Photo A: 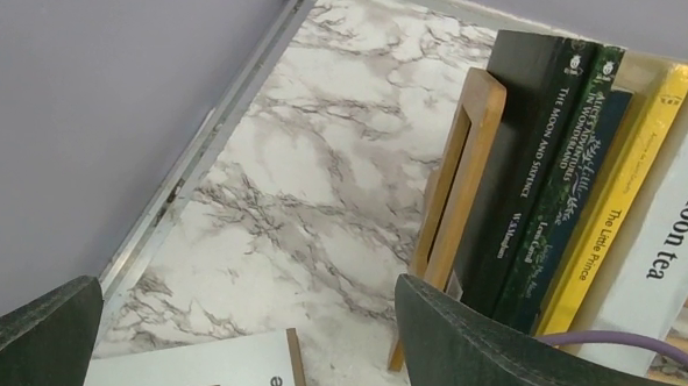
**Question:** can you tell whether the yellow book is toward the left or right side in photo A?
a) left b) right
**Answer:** b)

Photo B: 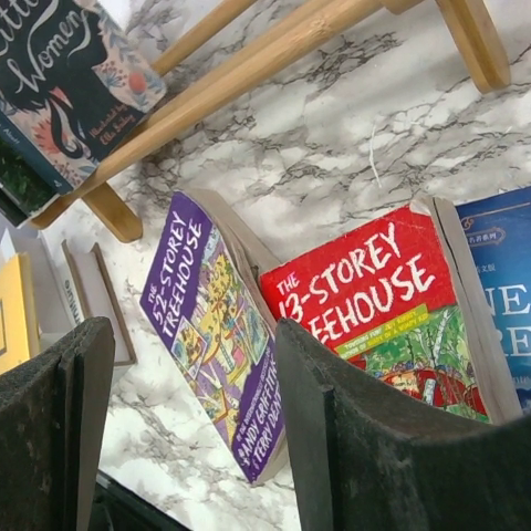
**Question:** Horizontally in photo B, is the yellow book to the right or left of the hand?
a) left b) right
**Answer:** a)

